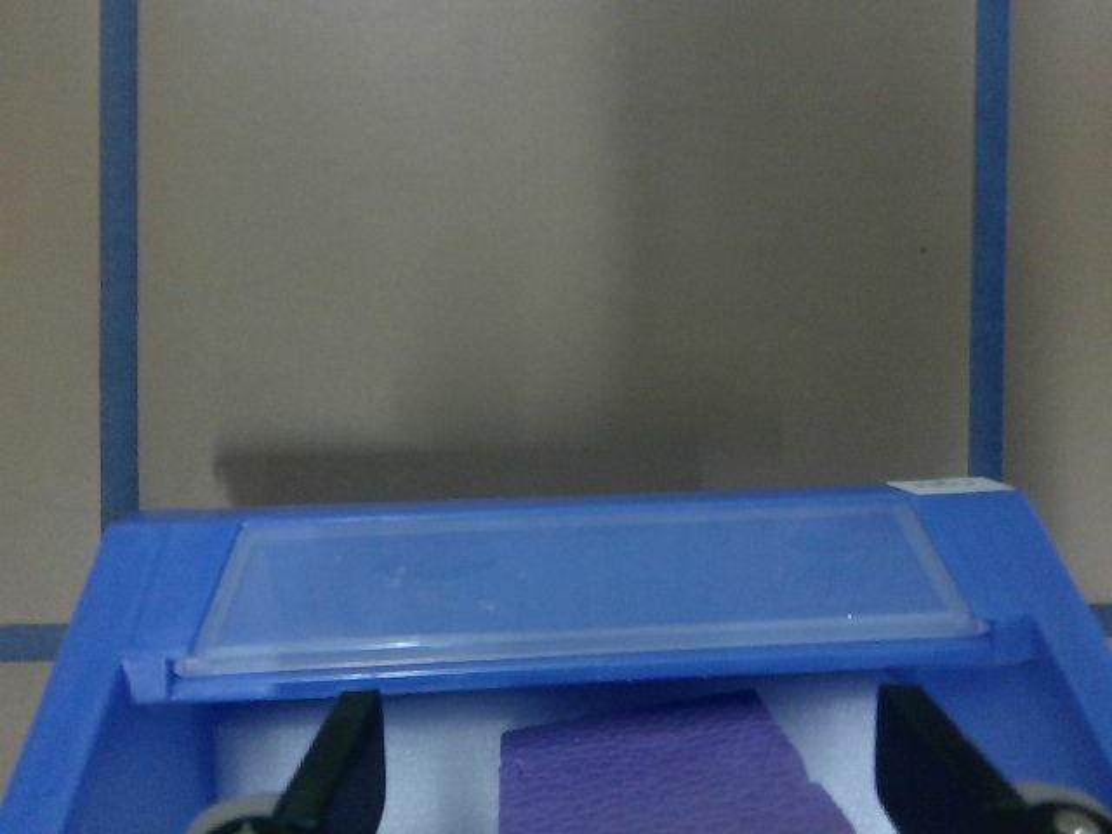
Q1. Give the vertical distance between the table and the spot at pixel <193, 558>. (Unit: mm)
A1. Approx. 59 mm

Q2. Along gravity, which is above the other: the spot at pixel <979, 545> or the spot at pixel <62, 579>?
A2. The spot at pixel <979, 545>

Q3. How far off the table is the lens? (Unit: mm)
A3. Approx. 227 mm

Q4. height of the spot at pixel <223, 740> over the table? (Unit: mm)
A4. Approx. 37 mm

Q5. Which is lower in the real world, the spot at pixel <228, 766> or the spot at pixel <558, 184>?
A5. The spot at pixel <558, 184>

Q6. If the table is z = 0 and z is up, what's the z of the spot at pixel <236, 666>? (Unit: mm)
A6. Approx. 74 mm

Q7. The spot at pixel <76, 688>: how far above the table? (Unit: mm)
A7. Approx. 79 mm

